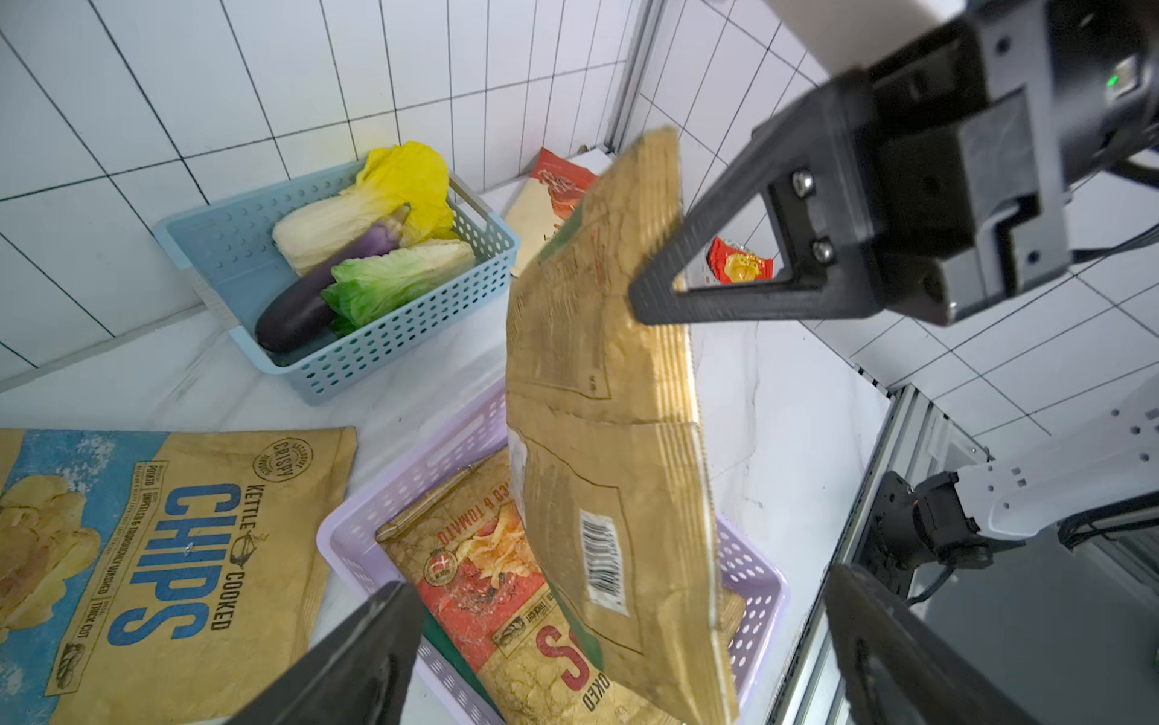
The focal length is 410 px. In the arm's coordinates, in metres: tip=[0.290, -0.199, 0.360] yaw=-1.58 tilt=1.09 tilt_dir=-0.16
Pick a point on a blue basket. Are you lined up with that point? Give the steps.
Blue basket: at (402, 338)
Going straight down, the gripper lands at: (497, 644)
Error right in the picture ≈ -0.140 m
Error up in the picture ≈ 0.270 m
Picture right, in the arm's axes = (cos(yaw), sin(yaw)) = (cos(-1.58), sin(-1.58)) = (-0.009, -1.000)
Picture up, in the arm's axes = (-sin(yaw), cos(yaw)) = (1.000, -0.009)
Move = error right × picture right + error up × picture up = -0.140 × (-0.009, -1.000) + 0.270 × (1.000, -0.009) = (0.271, 0.138) m
New position = tip + move = (0.290, -0.199) + (0.271, 0.138) = (0.561, -0.061) m
Distance to move = √(0.271² + 0.138²) = 0.304 m
Lined up (within 0.02 m)? 0.304 ≥ 0.02, so no
